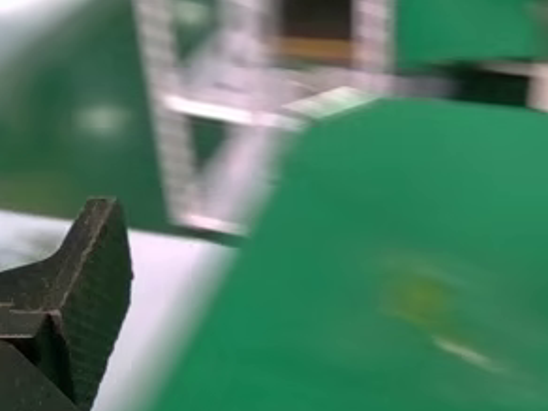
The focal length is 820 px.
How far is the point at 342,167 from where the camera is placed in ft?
2.28

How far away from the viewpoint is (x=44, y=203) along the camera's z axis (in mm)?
1794

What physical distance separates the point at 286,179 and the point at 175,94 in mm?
856

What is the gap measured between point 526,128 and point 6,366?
26.65 inches

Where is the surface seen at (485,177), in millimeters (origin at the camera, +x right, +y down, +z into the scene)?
(177, -24, 674)

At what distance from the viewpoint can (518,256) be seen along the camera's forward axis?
1.972 feet

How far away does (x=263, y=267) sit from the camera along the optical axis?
1.983ft

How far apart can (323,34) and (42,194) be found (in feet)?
2.38

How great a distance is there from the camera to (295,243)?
62.2 centimetres

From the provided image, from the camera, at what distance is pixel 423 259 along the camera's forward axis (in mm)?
604

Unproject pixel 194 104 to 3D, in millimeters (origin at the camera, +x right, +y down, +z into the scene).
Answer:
(-143, -186, 1495)

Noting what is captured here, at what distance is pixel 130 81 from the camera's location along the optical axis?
2.18 metres

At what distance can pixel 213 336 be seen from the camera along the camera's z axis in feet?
1.82

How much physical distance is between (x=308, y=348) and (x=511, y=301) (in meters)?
0.15

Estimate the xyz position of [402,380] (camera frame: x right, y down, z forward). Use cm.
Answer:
(8.3, 11.1, 52.1)

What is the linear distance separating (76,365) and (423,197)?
0.55 meters

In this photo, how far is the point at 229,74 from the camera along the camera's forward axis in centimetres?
157.4

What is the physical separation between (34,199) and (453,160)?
1295 millimetres
